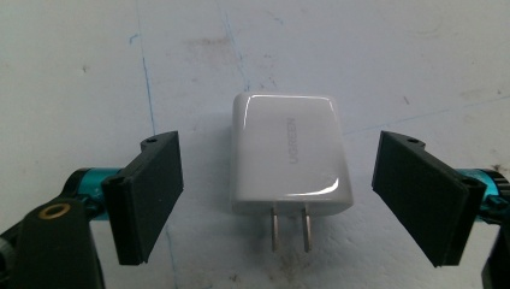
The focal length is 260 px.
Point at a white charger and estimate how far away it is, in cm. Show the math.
Pixel: (289, 180)
Edges: (231, 171), (348, 174)
Size in pixels = sqrt((348 - 231)^2 + (174 - 171)^2) = 117 px
Physical size ≈ 4.5 cm
Distance from the camera = focal length * physical size / size in pixels = 260 * 4.5 / 117 = 10.0 cm
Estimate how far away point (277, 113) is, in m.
0.108
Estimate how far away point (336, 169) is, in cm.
9.9
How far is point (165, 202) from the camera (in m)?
0.087
